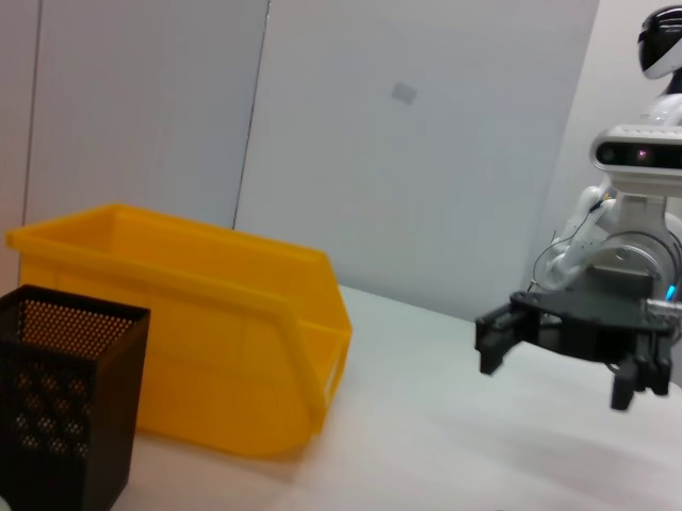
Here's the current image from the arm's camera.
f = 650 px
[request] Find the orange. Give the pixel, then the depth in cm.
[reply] not in frame
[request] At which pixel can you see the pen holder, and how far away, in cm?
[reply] (64, 394), 29.9 cm
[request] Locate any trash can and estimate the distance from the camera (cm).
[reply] (192, 318), 40.8 cm
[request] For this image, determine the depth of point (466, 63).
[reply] 82.3 cm
